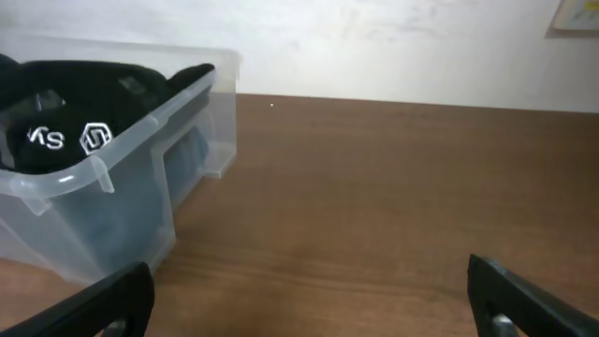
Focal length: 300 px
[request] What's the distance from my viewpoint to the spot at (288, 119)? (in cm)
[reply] 53 centimeters or so.
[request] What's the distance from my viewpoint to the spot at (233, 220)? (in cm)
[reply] 33 centimeters or so.
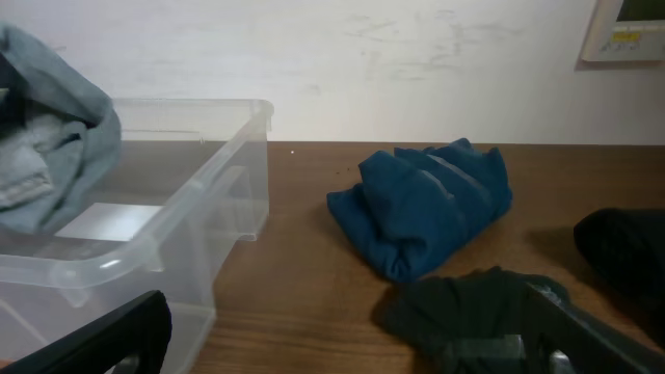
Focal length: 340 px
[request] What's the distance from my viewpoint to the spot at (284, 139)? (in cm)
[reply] 63 centimeters or so.
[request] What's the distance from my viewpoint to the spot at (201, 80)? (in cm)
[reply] 59 centimeters or so.
